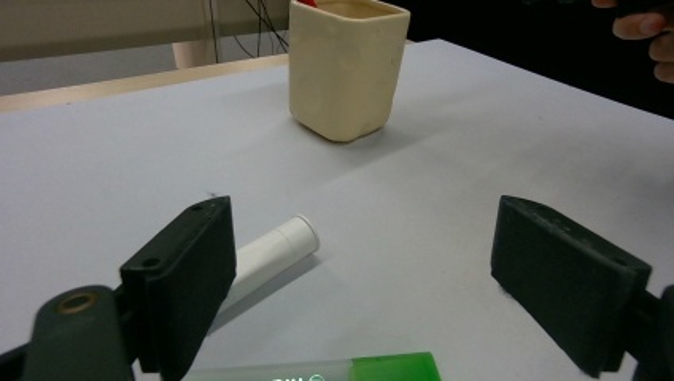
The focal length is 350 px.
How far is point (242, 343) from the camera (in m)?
0.173
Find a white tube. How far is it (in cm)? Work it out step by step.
Position in the image: (271, 254)
Edge pixels: (250, 244), (270, 276)
Size in the image = sqrt((270 - 250)^2 + (276 - 244)^2) = 38 px
True size: about 2.1 cm
Depth = focal length * true size / size in the image = 350 * 2.1 / 38 = 19.3 cm
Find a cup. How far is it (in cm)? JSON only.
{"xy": [347, 32], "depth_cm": 25.7}
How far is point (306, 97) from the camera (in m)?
0.314
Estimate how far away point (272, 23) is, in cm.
173.0
